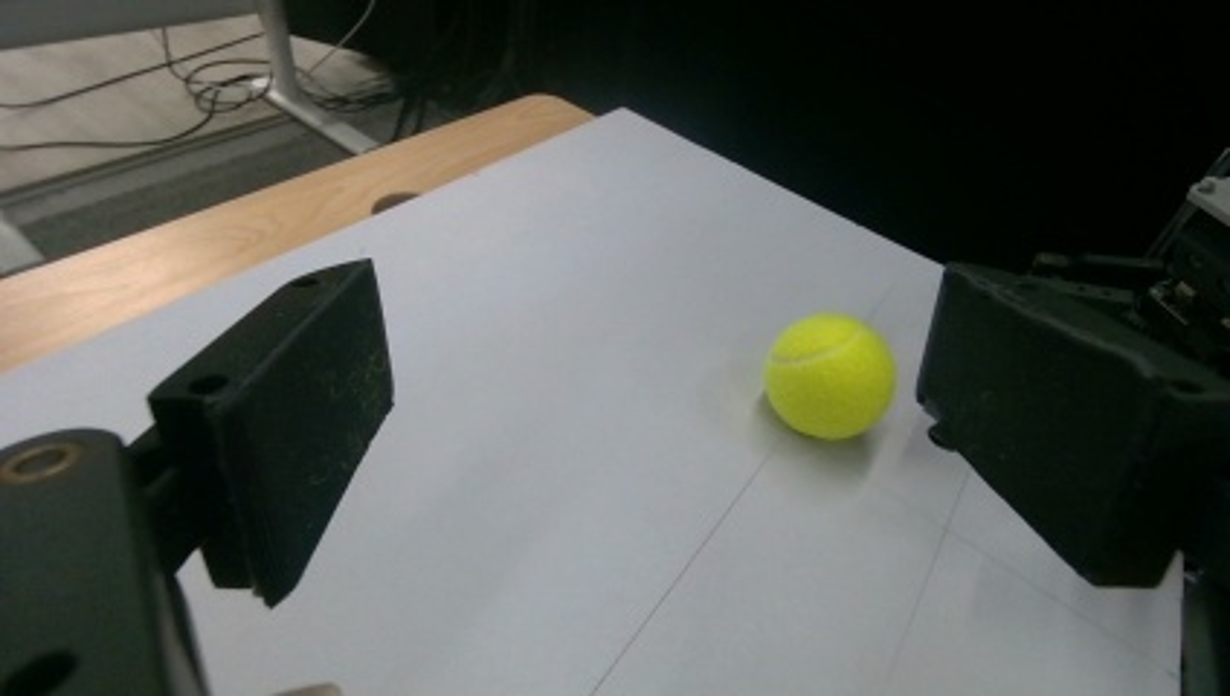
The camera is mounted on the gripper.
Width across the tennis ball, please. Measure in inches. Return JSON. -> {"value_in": 2.5}
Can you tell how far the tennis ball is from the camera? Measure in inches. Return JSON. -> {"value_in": 12.2}
